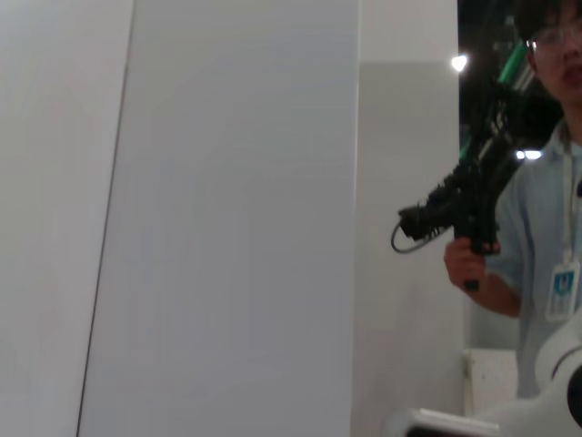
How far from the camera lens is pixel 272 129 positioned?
87.5cm

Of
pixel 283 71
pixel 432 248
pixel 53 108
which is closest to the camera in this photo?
pixel 53 108

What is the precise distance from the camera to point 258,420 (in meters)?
0.771

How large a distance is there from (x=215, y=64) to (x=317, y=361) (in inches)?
19.39

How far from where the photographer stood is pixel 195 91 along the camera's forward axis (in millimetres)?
884

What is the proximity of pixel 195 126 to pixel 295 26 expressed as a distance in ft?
0.784

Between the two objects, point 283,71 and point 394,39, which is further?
point 394,39

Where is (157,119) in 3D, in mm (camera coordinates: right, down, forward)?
(-198, -158, 869)

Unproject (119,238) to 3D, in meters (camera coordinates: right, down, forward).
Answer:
(-0.243, 0.025, 0.819)

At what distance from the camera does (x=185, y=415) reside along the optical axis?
0.765 metres

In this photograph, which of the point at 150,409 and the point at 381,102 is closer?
the point at 150,409

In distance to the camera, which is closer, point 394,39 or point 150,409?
point 150,409

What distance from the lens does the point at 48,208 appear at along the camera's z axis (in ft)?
2.235

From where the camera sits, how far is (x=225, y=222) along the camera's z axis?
0.835 m

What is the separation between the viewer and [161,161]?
85.2 centimetres

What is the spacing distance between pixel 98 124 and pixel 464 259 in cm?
69.9

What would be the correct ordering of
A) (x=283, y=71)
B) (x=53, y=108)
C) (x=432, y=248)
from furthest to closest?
(x=432, y=248) > (x=283, y=71) > (x=53, y=108)

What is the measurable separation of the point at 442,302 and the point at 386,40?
0.927 m

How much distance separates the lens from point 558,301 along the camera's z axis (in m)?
0.981

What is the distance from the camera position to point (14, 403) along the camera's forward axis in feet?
2.025

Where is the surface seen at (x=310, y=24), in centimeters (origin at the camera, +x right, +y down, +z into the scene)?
(4.3, -32.7, 92.4)

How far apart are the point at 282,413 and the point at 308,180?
0.344 m

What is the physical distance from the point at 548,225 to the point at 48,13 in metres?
0.889
